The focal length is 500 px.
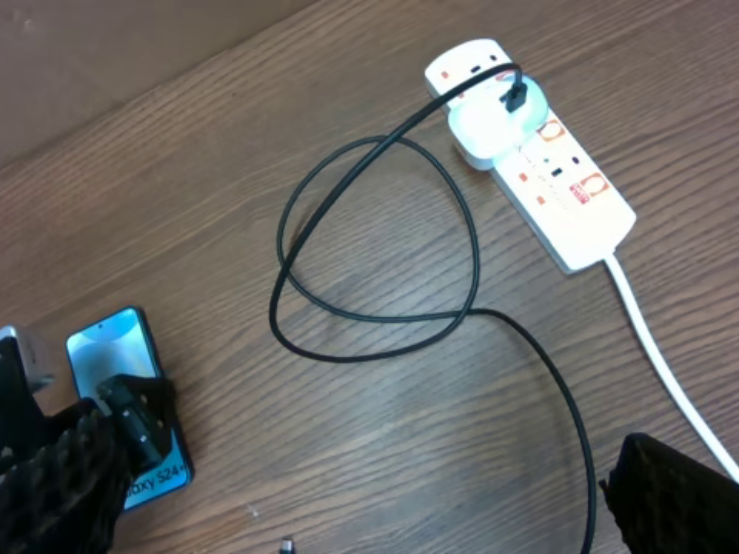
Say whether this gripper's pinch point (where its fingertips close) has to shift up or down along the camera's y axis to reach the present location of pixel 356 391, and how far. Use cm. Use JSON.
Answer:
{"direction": "down", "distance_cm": 5.6}

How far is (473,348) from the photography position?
387mm

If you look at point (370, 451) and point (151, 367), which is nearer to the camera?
point (370, 451)

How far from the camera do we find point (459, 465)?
0.37m

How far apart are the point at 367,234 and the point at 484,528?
24.2 cm

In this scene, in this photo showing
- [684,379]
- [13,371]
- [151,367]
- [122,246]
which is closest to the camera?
[13,371]

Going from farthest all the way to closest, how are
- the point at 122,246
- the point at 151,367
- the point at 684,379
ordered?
1. the point at 122,246
2. the point at 151,367
3. the point at 684,379

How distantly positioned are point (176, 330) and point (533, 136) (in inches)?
13.18

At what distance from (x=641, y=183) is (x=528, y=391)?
0.18 metres

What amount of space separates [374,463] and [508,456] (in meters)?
0.10

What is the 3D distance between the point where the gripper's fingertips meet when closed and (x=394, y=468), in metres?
0.31

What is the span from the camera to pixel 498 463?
1.213 feet

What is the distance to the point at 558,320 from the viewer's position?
37.9 cm

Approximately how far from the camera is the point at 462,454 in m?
0.38

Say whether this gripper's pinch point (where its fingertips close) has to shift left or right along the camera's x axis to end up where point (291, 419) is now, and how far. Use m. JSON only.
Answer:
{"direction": "left", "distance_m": 0.063}

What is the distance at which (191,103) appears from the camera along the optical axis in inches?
18.50

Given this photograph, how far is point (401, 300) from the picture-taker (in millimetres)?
403

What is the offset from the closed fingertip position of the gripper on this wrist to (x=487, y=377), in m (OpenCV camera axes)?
(0.089, 0.043, 0.287)

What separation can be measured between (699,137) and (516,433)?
0.27 metres

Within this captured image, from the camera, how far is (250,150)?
1.478ft

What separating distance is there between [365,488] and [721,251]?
32.3 centimetres

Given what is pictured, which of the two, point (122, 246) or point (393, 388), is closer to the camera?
point (393, 388)

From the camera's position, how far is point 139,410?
344 millimetres

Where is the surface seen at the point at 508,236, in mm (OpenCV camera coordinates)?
(111, -33, 397)

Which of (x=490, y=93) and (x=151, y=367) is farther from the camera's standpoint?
(x=151, y=367)

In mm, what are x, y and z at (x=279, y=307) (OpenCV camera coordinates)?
(-75, 25, 420)

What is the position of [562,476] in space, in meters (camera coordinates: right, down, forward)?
(0.141, 0.145, 0.361)
